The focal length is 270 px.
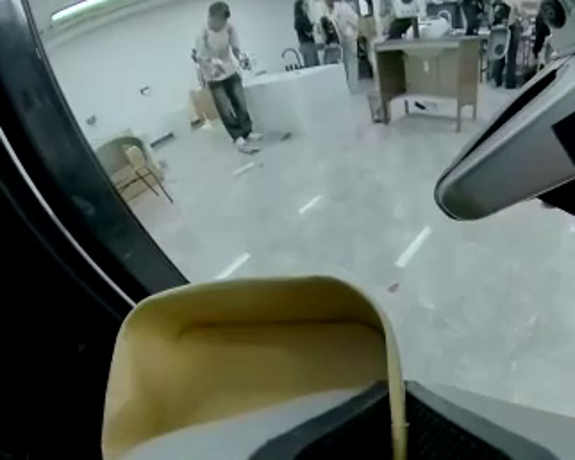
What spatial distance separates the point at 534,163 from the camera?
64mm

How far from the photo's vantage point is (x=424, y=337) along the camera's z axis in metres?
0.735

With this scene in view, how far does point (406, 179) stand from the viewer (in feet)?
4.873

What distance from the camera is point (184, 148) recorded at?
4.066 meters

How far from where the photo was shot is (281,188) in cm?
190.4

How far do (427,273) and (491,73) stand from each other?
3585mm

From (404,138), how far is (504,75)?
2299 millimetres

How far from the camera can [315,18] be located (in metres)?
3.256

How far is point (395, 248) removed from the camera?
108.5cm

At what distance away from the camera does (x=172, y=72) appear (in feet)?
15.341

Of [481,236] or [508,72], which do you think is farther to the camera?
[508,72]

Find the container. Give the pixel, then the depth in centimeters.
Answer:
(241, 350), 15.9 centimeters

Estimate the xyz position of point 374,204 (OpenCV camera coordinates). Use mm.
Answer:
(449, -144, 1390)

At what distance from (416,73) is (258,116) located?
1.746 meters

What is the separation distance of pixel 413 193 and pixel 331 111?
181.4 cm

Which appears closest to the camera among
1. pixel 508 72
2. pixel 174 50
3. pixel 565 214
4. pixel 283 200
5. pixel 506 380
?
pixel 506 380

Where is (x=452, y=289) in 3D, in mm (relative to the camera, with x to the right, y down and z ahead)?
(574, 215, 819)

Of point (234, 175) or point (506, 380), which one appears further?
point (234, 175)
